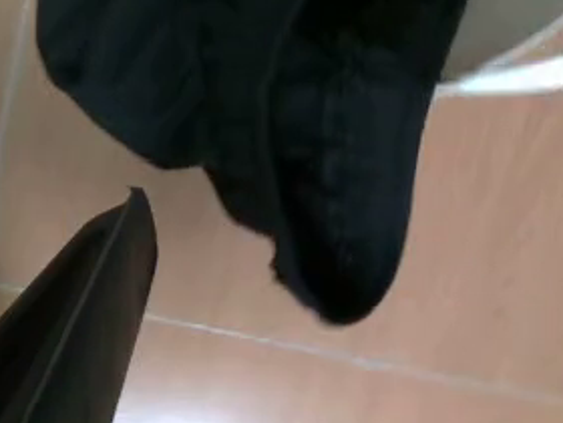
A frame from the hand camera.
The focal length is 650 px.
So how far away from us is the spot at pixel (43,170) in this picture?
65.8 cm
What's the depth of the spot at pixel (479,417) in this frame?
69.2 cm
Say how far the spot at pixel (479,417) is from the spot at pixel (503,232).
20.4 cm
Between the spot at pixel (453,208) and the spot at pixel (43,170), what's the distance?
40.8 cm
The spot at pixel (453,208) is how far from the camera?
68.2 cm
